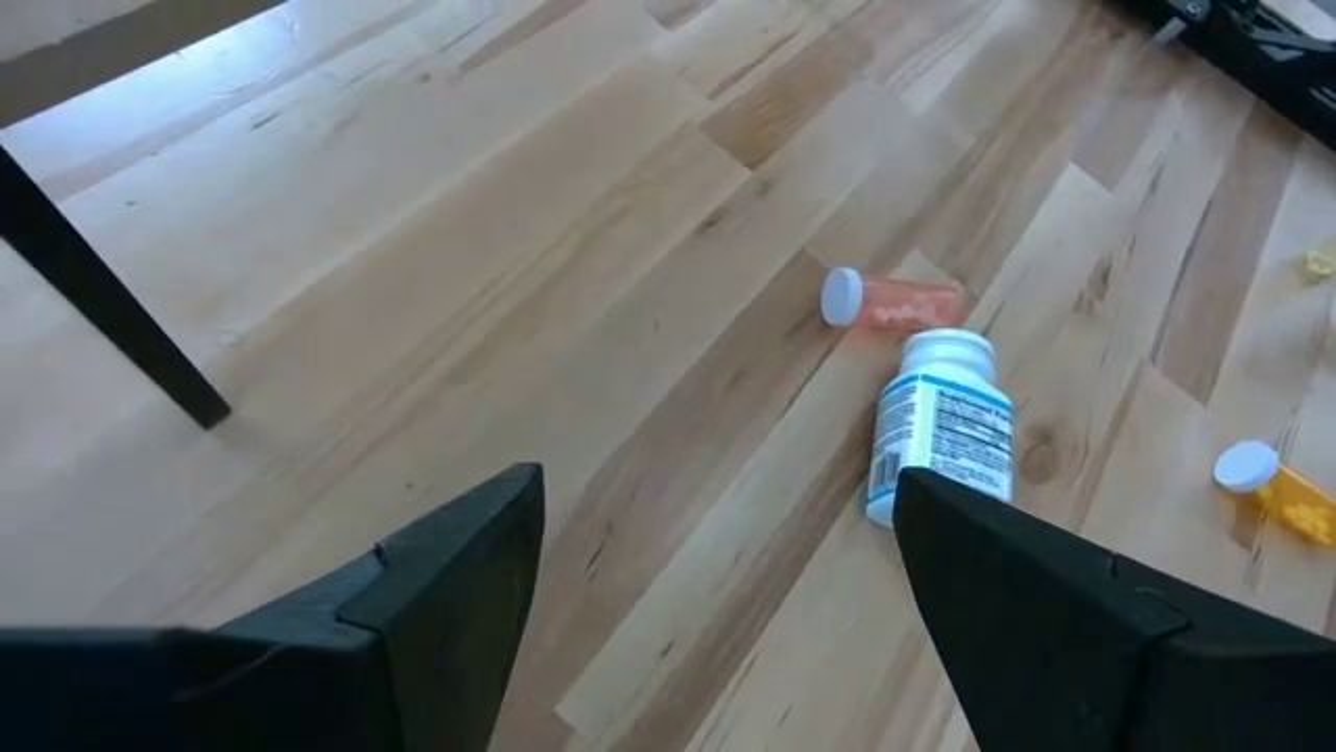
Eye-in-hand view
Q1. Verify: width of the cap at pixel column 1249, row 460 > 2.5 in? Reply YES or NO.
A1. NO

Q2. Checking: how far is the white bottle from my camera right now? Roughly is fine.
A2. About 11 in

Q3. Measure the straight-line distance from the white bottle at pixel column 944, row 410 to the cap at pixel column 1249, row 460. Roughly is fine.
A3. About 7 in

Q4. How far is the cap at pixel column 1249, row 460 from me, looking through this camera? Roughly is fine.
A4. About 13 in

